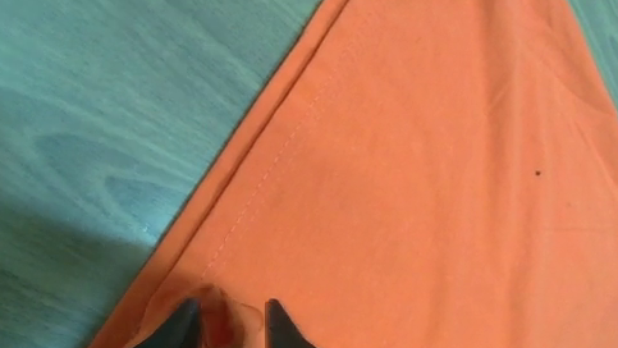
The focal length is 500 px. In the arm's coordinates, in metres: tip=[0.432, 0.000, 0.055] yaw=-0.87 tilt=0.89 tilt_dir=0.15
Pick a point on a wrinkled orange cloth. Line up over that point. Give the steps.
Wrinkled orange cloth: pixel (431, 184)
Spot straight below the gripper: (178, 287)
Offset right in the picture ≈ 0.131 m
Offset up in the picture ≈ 0.035 m
Picture right, in the arm's axes = (cos(yaw), sin(yaw)) = (cos(-0.87), sin(-0.87)) = (0.645, -0.764)
Picture up, in the arm's axes = (-sin(yaw), cos(yaw)) = (0.764, 0.645)
Move = offset right * picture right + offset up * picture up = 0.131 * (0.645, -0.764) + 0.035 * (0.764, 0.645) = (0.111, -0.078) m
Goal = tip + move = (0.432, 0.000) + (0.111, -0.078) = (0.543, -0.078) m
Distance to move = sqrt(0.111^2 + (-0.078)^2) = 0.136 m
Lined up before moving (within 0.02 m)? 0.136 >= 0.02, so no
